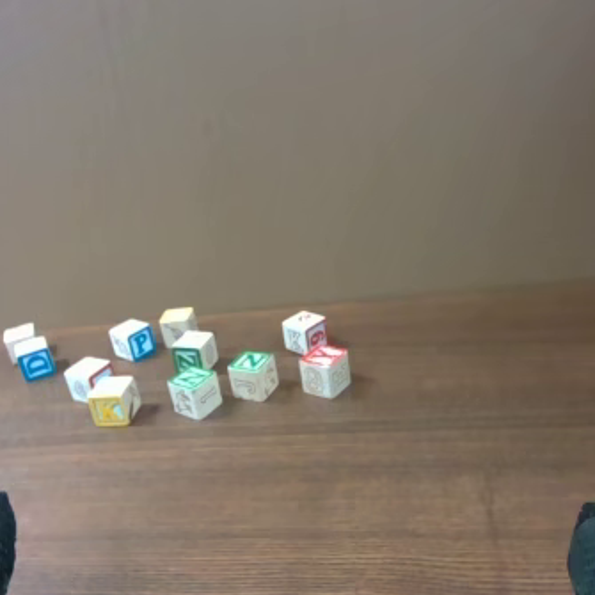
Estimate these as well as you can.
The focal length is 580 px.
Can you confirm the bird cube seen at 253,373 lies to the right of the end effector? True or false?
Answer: False
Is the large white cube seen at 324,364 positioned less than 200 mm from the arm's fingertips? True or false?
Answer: False
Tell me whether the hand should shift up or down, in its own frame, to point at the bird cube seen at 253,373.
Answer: down
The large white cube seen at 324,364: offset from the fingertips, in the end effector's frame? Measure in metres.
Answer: 0.023 right; 0.153 down; 0.331 forward
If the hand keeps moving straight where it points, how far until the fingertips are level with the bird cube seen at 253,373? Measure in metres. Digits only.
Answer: 0.335
